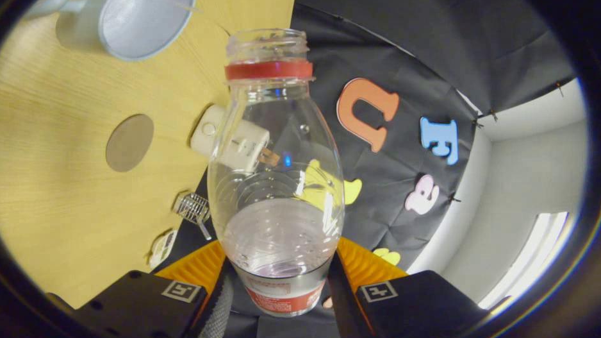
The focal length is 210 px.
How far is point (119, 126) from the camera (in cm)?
24.5
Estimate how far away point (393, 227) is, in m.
0.955
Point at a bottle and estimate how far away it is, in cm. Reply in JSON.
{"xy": [273, 169], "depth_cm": 7.9}
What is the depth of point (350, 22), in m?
0.849
